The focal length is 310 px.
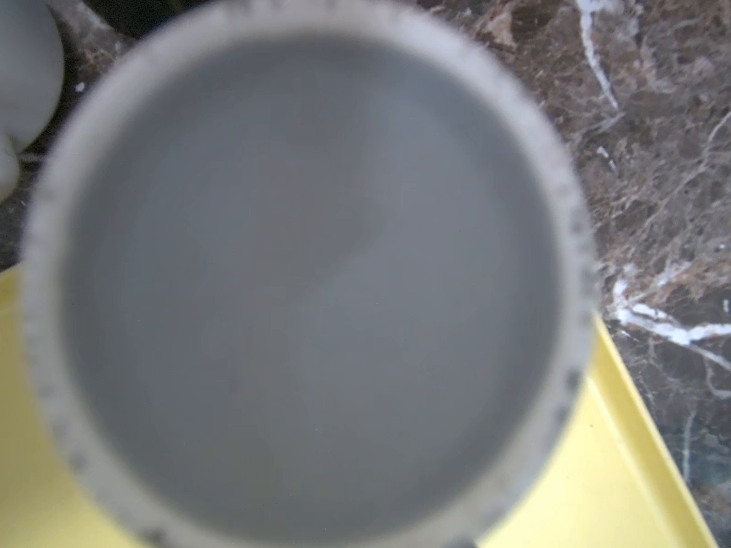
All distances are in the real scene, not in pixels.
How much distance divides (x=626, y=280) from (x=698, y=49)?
0.105 metres

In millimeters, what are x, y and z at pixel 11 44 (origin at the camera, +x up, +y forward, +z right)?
(76, 103, -125)

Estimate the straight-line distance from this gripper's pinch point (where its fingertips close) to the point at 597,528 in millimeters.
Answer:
116

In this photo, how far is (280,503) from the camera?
0.066 m

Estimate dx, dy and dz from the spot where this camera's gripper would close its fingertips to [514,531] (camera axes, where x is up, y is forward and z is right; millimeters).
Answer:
(-48, 34, 65)

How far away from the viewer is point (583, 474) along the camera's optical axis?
0.130 m

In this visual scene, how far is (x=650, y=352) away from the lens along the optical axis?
13.8 centimetres

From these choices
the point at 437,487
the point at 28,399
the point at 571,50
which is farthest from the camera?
the point at 571,50

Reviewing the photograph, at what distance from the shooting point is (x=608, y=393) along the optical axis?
129 millimetres

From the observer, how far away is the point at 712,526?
136 millimetres

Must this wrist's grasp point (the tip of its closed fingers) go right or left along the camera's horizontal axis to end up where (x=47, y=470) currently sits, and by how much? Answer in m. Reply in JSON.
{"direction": "left", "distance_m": 0.126}

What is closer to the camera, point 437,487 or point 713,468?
point 437,487

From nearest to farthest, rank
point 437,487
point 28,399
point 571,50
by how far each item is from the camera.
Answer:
point 437,487 → point 28,399 → point 571,50

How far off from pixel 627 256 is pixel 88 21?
257 mm

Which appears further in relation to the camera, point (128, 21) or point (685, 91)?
point (685, 91)

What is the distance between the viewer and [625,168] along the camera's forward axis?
0.460ft

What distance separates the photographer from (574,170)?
139 mm

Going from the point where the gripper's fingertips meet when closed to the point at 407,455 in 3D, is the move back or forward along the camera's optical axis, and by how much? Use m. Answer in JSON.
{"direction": "back", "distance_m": 0.044}

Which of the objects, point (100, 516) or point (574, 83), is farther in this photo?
point (574, 83)

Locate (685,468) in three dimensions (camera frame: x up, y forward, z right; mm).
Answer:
(-78, 137, 138)

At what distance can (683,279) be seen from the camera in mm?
140

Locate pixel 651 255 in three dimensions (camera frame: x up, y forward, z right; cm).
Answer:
(0.7, 13.9, 12.6)

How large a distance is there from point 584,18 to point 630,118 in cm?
4.7

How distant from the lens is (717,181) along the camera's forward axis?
14.2 centimetres

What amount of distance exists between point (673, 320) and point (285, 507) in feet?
0.563

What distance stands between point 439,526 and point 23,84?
0.189 meters

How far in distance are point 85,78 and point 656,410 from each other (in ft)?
0.930
